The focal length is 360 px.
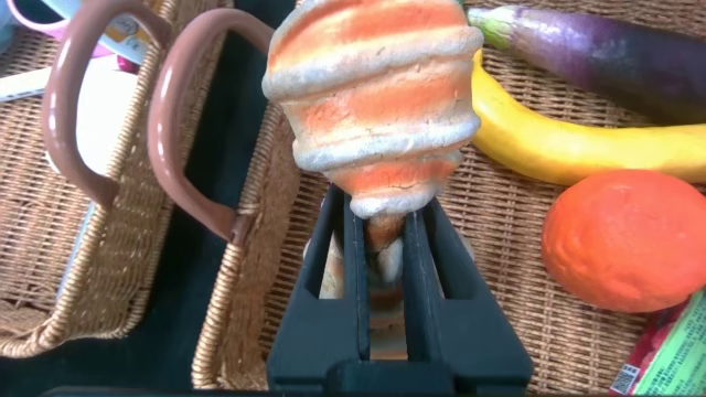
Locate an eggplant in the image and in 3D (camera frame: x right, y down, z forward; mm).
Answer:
(618, 50), at (155, -88, 206)

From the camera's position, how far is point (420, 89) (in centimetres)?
8.6

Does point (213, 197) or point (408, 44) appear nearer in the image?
point (408, 44)

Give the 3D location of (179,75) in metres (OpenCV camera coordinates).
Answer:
(-0.072, -0.053, 0.149)

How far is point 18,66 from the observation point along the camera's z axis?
0.313 m

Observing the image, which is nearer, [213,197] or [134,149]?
[134,149]

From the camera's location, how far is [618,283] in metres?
0.162

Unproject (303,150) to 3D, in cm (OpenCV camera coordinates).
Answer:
(-1.3, -1.4, 9.6)

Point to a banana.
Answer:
[574, 139]

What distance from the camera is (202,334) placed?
0.181 metres

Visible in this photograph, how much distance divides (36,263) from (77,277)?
0.381 feet

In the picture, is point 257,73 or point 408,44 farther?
point 257,73

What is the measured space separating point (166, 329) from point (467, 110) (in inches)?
10.08

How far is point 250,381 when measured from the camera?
199 mm

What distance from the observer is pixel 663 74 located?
199mm

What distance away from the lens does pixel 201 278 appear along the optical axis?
0.260 meters

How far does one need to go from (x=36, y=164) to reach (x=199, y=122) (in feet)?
0.462

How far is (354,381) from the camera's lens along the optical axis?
0.060 metres

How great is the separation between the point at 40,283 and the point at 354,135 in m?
0.306
